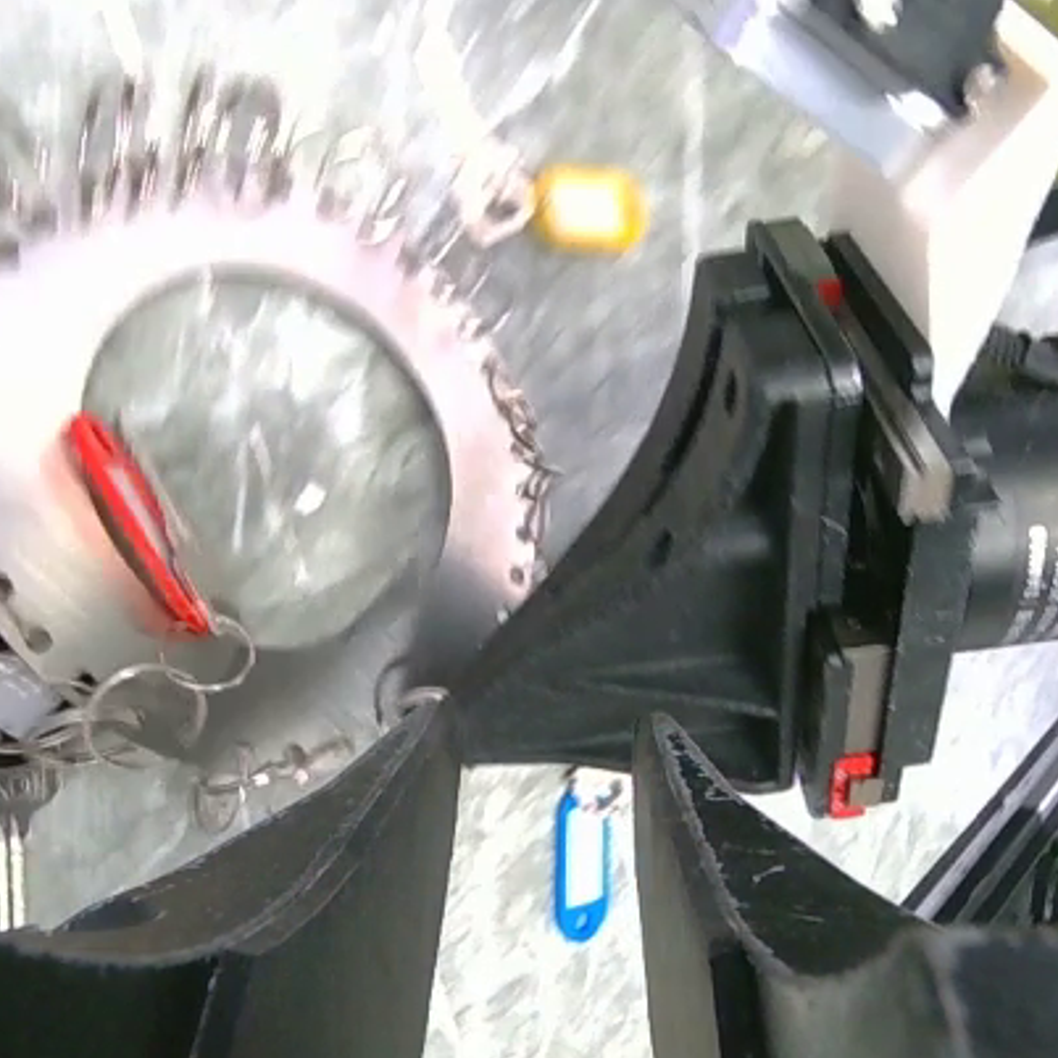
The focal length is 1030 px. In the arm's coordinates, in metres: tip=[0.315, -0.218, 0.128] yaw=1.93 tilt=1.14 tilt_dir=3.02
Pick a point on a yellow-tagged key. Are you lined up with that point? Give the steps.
Yellow-tagged key: pixel (590, 206)
Where the gripper would land, going straight down: (194, 701)
Offset right in the picture ≈ 0.114 m
Offset up in the picture ≈ 0.148 m
Picture right, in the arm's axes = (cos(yaw), sin(yaw)) = (cos(1.93), sin(1.93)) = (-0.352, 0.936)
Picture up, in the arm's axes = (-sin(yaw), cos(yaw)) = (-0.936, -0.352)
Move = offset right × picture right + offset up × picture up = 0.114 × (-0.352, 0.936) + 0.148 × (-0.936, -0.352) = (-0.179, 0.055) m
Target = tip + move = (0.315, -0.218) + (-0.179, 0.055) = (0.136, -0.163) m
Distance to move = √((-0.179)² + 0.055²) = 0.187 m
Lined up (within 0.02 m)? 0.187 ≥ 0.02, so no
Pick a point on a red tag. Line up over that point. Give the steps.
Red tag: pixel (127, 506)
Where the gripper would land, going straight down: (194, 701)
Offset right in the picture ≈ -0.021 m
Offset up in the picture ≈ 0.041 m
Picture right, in the arm's axes = (cos(yaw), sin(yaw)) = (cos(1.93), sin(1.93)) = (-0.352, 0.936)
Picture up, in the arm's axes = (-sin(yaw), cos(yaw)) = (-0.936, -0.352)
Move = offset right × picture right + offset up × picture up = -0.021 × (-0.352, 0.936) + 0.041 × (-0.936, -0.352) = (-0.031, -0.034) m
Target = tip + move = (0.315, -0.218) + (-0.031, -0.034) = (0.284, -0.252) m
Distance to move = √((-0.031)² + (-0.034)²) = 0.046 m
Lined up already (within 0.02 m)? 0.046 ≥ 0.02, so no
